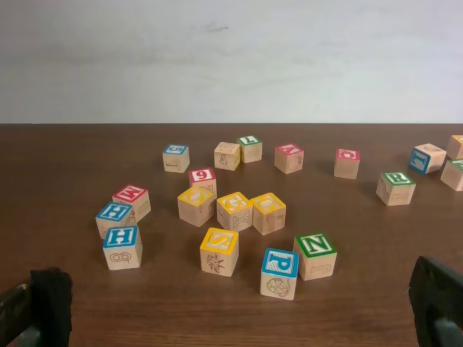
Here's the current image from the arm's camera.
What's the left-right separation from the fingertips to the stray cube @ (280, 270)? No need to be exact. Right 0.04 m
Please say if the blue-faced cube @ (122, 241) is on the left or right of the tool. Left
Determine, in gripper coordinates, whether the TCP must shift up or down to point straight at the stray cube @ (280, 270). Down
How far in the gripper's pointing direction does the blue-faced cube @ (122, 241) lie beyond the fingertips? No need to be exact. 0.17 m
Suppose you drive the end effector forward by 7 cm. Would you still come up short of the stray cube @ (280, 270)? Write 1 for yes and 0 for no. 1
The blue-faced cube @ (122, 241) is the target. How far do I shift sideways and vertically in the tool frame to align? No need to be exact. Left 0.10 m, then down 0.13 m
